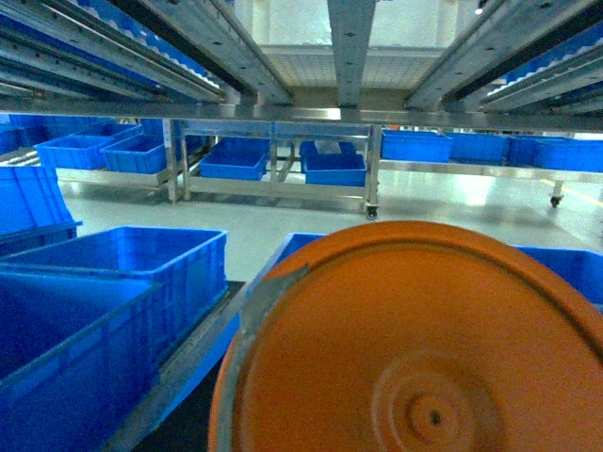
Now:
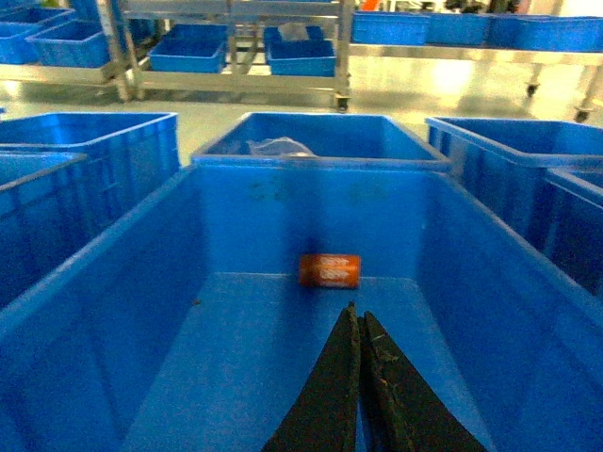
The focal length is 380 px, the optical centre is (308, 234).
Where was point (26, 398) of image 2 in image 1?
out of view
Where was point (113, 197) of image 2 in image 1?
[170, 314]
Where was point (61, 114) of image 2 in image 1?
[128, 227]
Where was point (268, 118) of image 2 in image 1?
[308, 238]
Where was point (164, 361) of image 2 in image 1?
out of view
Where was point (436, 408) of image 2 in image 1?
on the gripper
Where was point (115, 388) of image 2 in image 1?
out of view
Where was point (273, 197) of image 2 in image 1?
hidden
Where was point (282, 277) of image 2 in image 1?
hidden
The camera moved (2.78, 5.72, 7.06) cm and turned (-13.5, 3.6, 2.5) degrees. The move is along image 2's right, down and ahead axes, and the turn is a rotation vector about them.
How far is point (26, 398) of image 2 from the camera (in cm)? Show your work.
Same point in image 1: out of view, so can't triangulate
Estimated depth ≈ 19.4 cm
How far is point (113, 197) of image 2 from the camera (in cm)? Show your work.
Same point in image 1: (170, 314)
Lens distortion: small
Corrected for the turn = (170, 314) rotated by (13.5, -3.6, -2.5) degrees = (148, 231)
Disparity in x = 148 − 113 = 35 px
Pixels from centre = 148 − 308 = -160 px
Depth = (focal length × move right − pixels from centre × move ahead) / disparity = (380 × 2.78 − (-160) × 7.06) / 35 = (1056.4 − (-1129.6)) / 35 = 2186 / 35 = 62.5 cm
